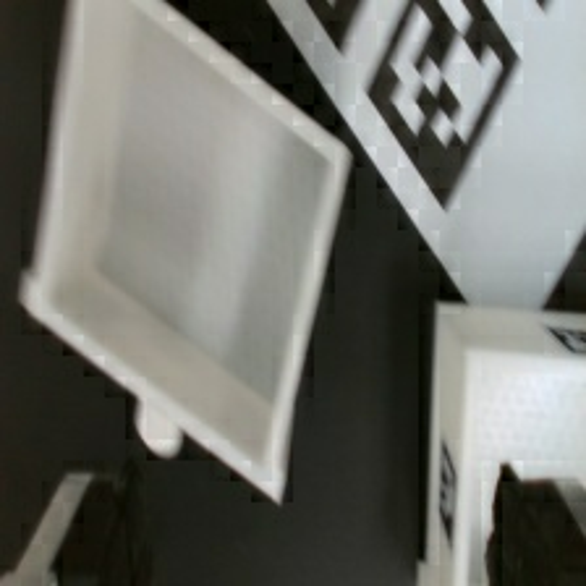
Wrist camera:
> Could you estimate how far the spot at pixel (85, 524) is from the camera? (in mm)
Looks like 73 mm.
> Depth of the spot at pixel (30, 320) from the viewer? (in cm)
Looks like 21.5 cm.
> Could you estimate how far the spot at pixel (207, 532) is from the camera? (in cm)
Around 22.3 cm.
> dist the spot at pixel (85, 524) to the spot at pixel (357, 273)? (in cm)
roughly 14.7 cm
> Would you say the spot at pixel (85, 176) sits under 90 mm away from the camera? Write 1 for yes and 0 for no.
0
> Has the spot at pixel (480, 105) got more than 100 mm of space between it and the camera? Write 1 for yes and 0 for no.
1
